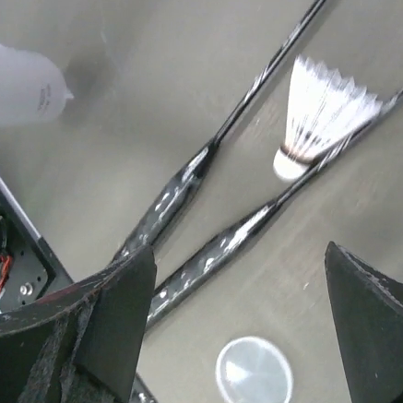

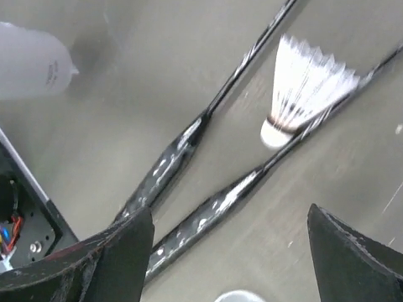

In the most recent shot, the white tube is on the left.
